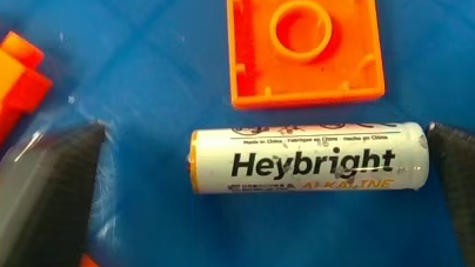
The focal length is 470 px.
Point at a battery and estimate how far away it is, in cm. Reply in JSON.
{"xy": [322, 157], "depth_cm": 9.2}
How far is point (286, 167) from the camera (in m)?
0.09
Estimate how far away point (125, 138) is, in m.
0.11
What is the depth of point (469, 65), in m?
0.10
